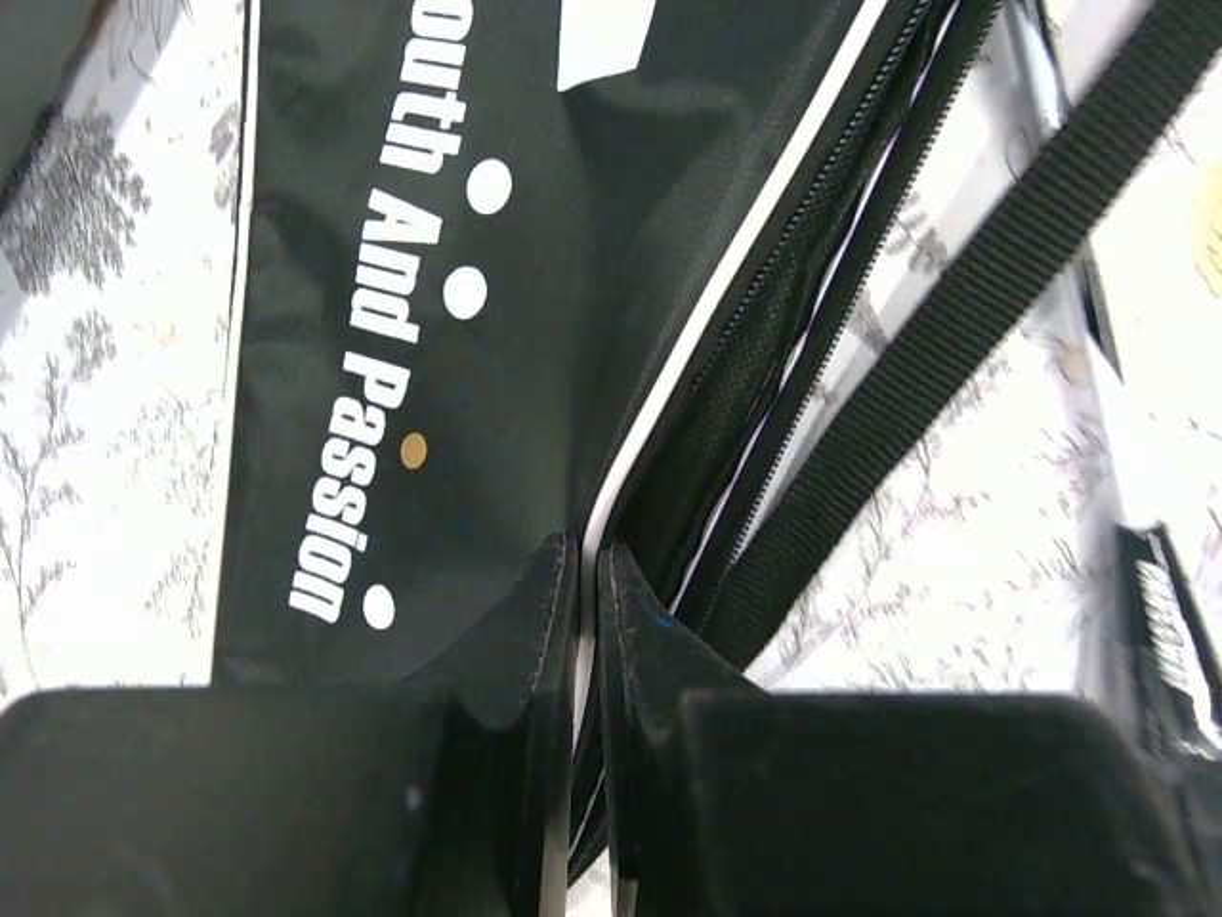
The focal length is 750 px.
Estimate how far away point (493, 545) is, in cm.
18.6
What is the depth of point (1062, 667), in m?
0.18
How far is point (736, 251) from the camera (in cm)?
15.3
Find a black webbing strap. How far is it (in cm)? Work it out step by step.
Position in the image: (1045, 214)
Edge pixels: (929, 294), (995, 346)
Apparent span = sqrt((995 - 929)^2 + (346 - 294)^2) = 84 px
Actual span: about 1.9 cm
Depth = focal length * actual span / apparent span = 750 * 1.9 / 84 = 17.0 cm
